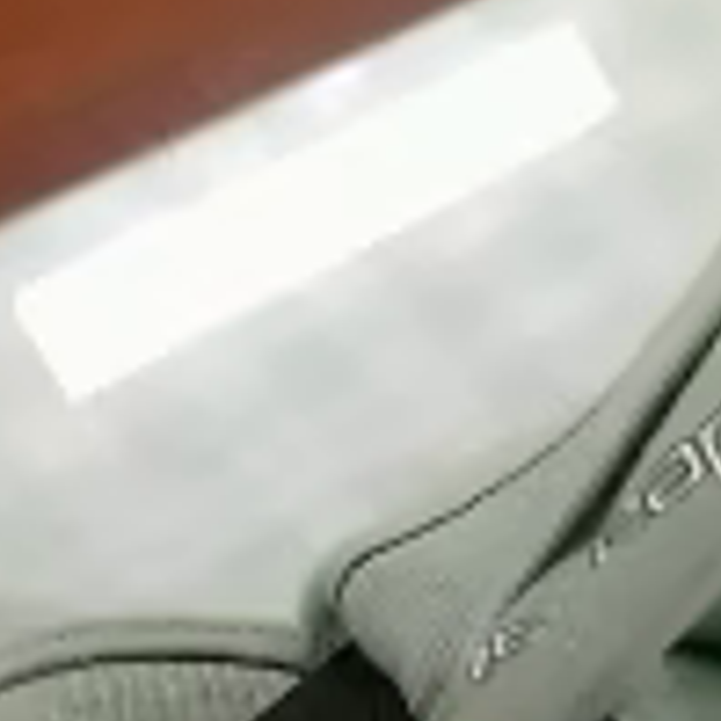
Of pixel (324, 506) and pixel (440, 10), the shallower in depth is pixel (324, 506).
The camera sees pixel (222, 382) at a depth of 0.81m.
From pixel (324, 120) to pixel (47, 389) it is 0.21m.
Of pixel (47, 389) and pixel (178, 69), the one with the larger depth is pixel (178, 69).
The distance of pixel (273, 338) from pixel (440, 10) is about 0.24m.
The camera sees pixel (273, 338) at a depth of 0.83m.
